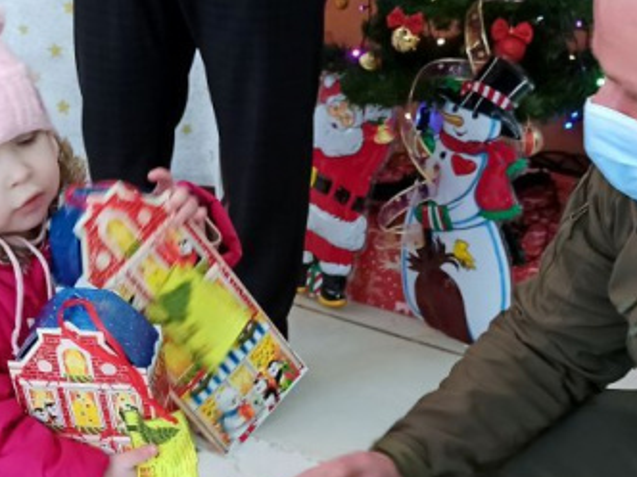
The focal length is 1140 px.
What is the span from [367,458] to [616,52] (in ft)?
1.66

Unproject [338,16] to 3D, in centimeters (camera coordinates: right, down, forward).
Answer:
(6, -63, 328)

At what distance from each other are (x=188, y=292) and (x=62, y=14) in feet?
4.96

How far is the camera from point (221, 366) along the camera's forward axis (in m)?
1.76

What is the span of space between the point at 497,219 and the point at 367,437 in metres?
0.54

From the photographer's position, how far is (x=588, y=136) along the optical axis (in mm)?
1125

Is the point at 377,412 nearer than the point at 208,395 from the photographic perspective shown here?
No

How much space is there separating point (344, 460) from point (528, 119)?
125cm

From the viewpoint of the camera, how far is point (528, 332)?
1.38m

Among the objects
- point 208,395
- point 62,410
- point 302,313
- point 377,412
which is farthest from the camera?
point 302,313

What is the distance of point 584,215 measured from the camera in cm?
135

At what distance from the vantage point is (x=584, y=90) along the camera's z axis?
2307 millimetres

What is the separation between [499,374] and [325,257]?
4.26 feet

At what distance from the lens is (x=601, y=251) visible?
1.32m

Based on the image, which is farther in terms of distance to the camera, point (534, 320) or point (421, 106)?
point (421, 106)

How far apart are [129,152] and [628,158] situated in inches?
53.1

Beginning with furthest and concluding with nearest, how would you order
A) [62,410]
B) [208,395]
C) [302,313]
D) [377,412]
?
[302,313], [377,412], [208,395], [62,410]

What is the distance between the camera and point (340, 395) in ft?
7.54

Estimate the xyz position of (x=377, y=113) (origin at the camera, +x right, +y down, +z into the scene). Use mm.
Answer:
(126, -266, 2449)

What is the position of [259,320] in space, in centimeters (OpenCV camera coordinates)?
(-8, 12, 170)

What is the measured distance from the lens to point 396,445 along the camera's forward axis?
1.27m

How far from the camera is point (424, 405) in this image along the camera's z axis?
1.34 m

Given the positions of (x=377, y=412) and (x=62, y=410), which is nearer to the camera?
(x=62, y=410)
